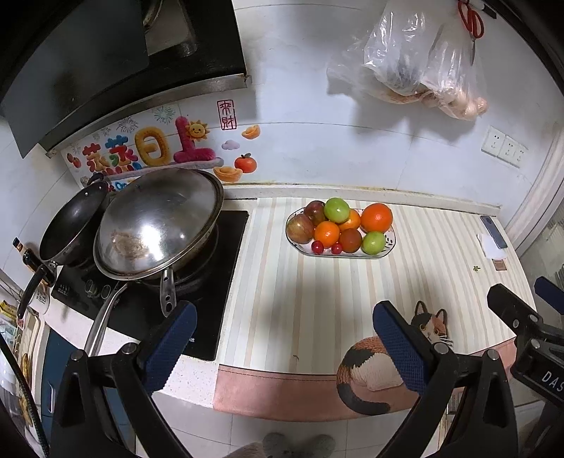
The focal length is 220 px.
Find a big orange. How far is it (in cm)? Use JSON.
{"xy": [376, 217], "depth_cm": 47.7}
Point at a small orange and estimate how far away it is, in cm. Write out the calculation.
Pixel: (328, 233)
Endpoints: (318, 225), (336, 241)
Size in pixels = √((336 - 318)² + (241 - 225)²) = 24 px
Physical size ≈ 5.5 cm
Distance = focal length · physical size / size in pixels = 220 · 5.5 / 24 = 50.4 cm
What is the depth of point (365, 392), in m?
0.297
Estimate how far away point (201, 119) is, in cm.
45.3
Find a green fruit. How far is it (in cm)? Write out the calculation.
Pixel: (335, 209)
Endpoints: (325, 204), (348, 216)
Size in pixels = √((348 - 325)² + (216 - 204)²) = 26 px
Physical size ≈ 5.9 cm
Distance = focal length · physical size / size in pixels = 220 · 5.9 / 26 = 49.9 cm
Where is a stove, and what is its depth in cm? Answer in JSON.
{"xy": [132, 310], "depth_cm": 40.4}
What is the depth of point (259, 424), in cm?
27.7
